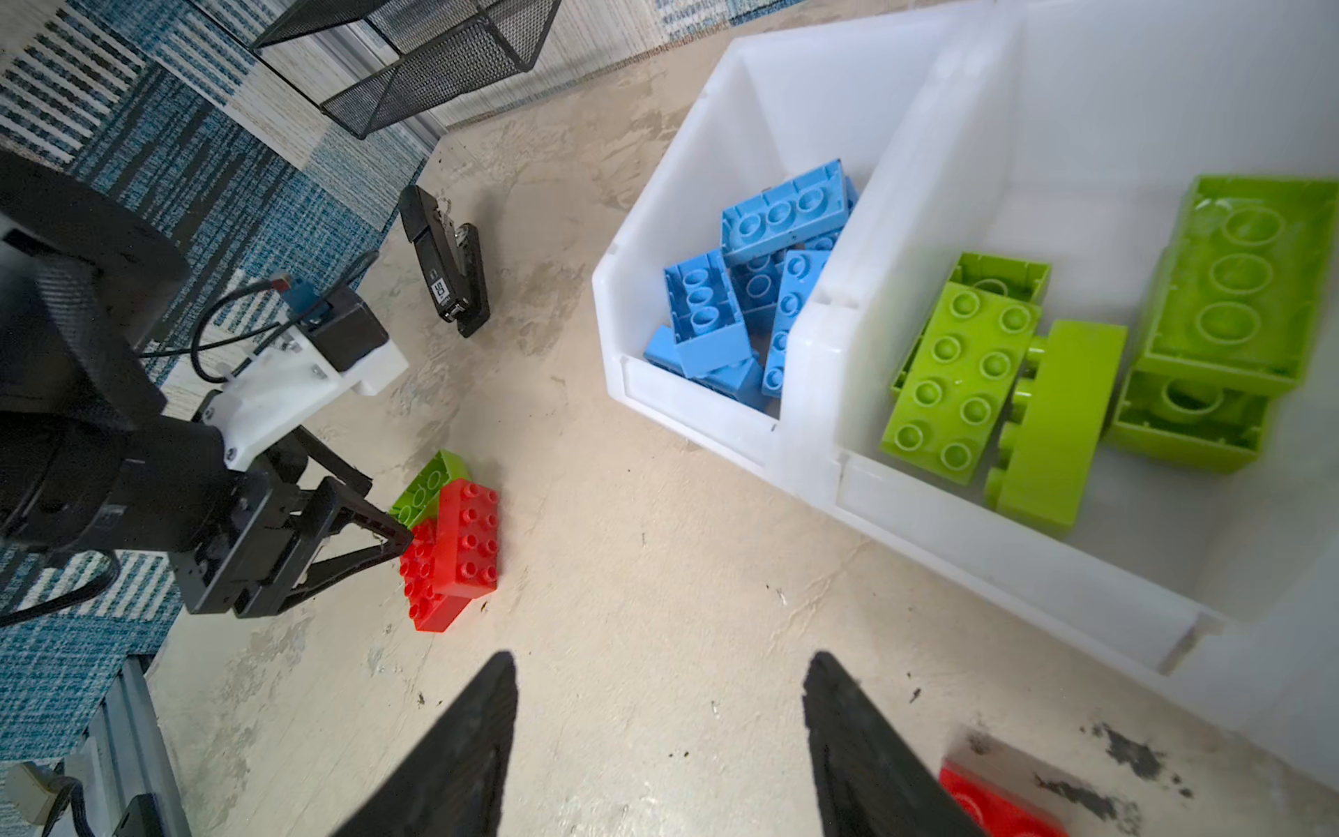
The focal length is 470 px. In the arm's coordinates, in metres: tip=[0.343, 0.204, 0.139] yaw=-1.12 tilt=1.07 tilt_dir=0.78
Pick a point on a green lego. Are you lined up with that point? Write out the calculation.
Green lego: at (978, 333)
Going straight down, the gripper lands at: (813, 689)
Error right in the image: about 0.086 m
Error up in the image: about 0.104 m
Image right, in the arm's axes = (cos(yaw), sin(yaw)) = (cos(-1.12), sin(-1.12)) = (0.436, -0.900)
Image up, in the arm's axes = (-sin(yaw), cos(yaw)) = (0.900, 0.436)
Move = error right * image right + error up * image up = 0.086 * (0.436, -0.900) + 0.104 * (0.900, 0.436) = (0.131, -0.032) m
Target = tip + move = (0.343, 0.204) + (0.131, -0.032) = (0.474, 0.172) m
Length of the move = sqrt(0.131^2 + (-0.032)^2) = 0.135 m
Lined up (within 0.02 m)? 0.135 >= 0.02, so no
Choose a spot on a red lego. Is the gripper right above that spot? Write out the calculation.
Red lego: at (467, 513)
Going straight down, the gripper lands at: (813, 689)
Error right in the image: about -0.191 m
Error up in the image: about 0.091 m
Image right, in the arm's axes = (cos(yaw), sin(yaw)) = (cos(-1.12), sin(-1.12)) = (0.436, -0.900)
Image up, in the arm's axes = (-sin(yaw), cos(yaw)) = (0.900, 0.436)
Move = error right * image right + error up * image up = -0.191 * (0.436, -0.900) + 0.091 * (0.900, 0.436) = (-0.001, 0.212) m
Target = tip + move = (0.343, 0.204) + (-0.001, 0.212) = (0.342, 0.416) m
Length of the move = sqrt((-0.001)^2 + 0.212^2) = 0.212 m
Lined up (within 0.02 m)? 0.212 >= 0.02, so no
